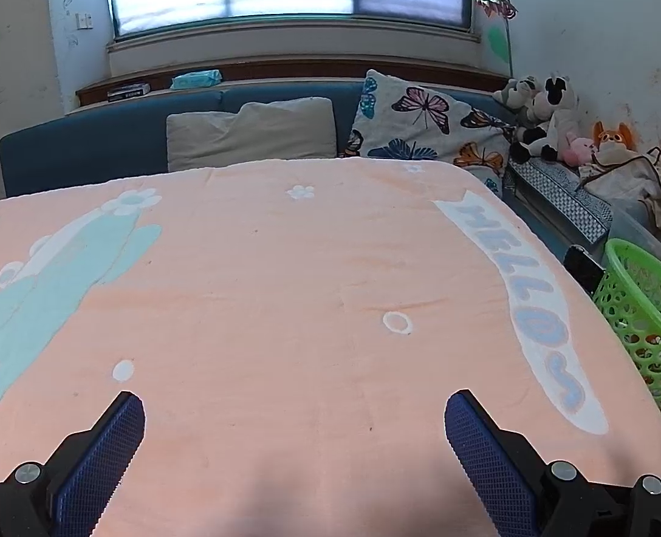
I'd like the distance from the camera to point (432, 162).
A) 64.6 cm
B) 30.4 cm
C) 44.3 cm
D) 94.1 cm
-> A
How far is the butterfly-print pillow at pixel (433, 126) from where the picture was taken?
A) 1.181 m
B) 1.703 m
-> A
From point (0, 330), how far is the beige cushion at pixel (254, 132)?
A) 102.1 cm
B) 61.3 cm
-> A
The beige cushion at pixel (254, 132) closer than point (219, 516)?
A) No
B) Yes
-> A
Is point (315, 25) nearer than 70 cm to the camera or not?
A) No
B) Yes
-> A
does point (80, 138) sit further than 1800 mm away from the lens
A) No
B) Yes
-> A
